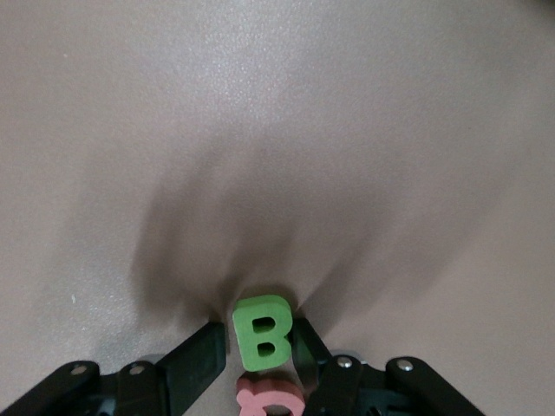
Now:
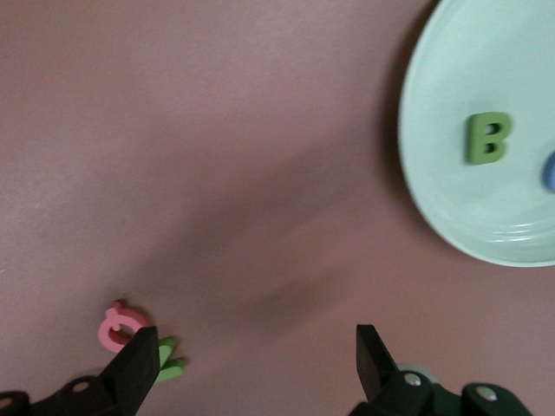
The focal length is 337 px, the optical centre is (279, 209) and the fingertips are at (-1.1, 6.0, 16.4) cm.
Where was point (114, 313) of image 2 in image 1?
[248, 395]
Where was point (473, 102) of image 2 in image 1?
out of view
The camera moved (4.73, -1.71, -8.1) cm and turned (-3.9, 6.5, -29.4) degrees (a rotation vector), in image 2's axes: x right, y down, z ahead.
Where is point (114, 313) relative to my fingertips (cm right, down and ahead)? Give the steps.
Match in image 1: (248, 395)
Lens distortion: small
With the camera's turn undone = (248, 395) rotated by (3.9, -6.5, 29.4) degrees = (130, 324)
Parallax in x = 130 − 114 = 16 px
Pixels from centre = 130 − 279 = -149 px
Depth = (focal length × move right − pixels from centre × move ahead) / parallax = (337 × 4.73 − (-149) × (-8.1)) / 16 = (1594.01 − 1206.9) / 16 = 387.11 / 16 = 24.2 cm
Right of the camera ≈ -12.0 cm
Down from the camera ≈ 7.5 cm
Offset = (right, down, depth) − fingertips = (-12.0, 7.5, 24.2) − (-1.1, 6.0, 16.4) = (-10.9, 1.5, 7.8) cm
If I closed now, would that point be between the fingertips? no
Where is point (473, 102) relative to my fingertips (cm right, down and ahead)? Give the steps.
Match in image 1: out of view, so can't triangulate
Estimated depth ≈ 20.6 cm
Right of the camera ≈ 12.0 cm
Down from the camera ≈ -6.6 cm
Offset = (right, down, depth) − fingertips = (12.0, -6.6, 20.6) − (-1.1, 6.0, 16.4) = (13.1, -12.6, 4.2) cm
If I closed now, would that point be between the fingertips? no
